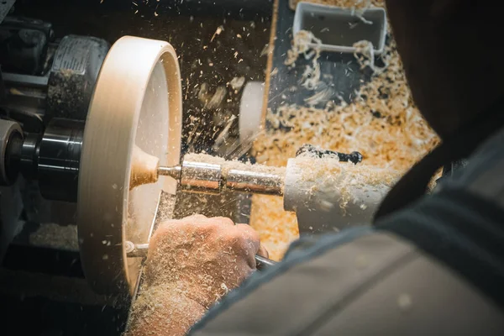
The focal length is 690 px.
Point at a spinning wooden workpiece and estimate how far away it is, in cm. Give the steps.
Pixel: (112, 152)
Opposite edges: (102, 291), (148, 41)
Size in pixels = √((148 − 102)² + (291 − 41)²) = 254 px
Actual size ≈ 28.0 cm
Depth = focal length × actual size / size in pixels = 690 × 28.0 / 254 = 76.1 cm
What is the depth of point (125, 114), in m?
0.74
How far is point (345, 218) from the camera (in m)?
0.85
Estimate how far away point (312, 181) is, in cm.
84.4
